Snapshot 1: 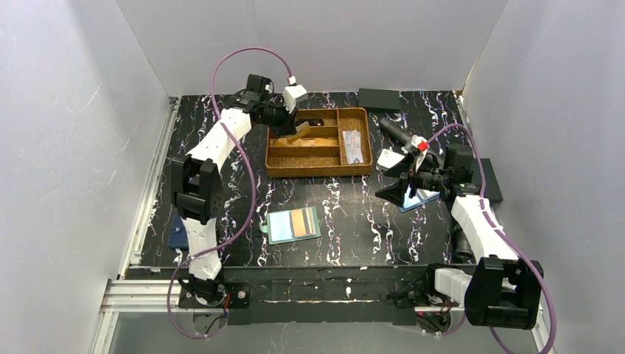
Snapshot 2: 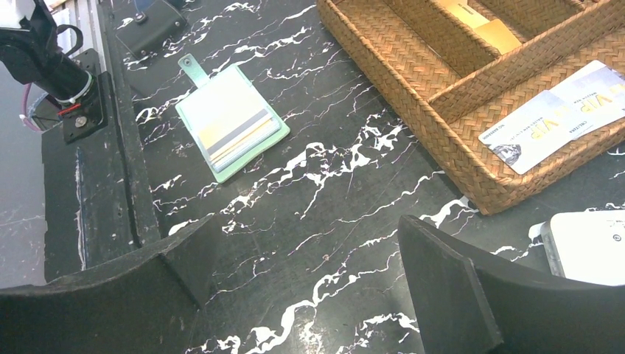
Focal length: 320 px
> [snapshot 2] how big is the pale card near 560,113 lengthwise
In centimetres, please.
8.3cm
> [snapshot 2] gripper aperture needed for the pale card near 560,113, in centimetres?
5.5cm
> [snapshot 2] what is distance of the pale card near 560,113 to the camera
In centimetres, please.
30.3cm
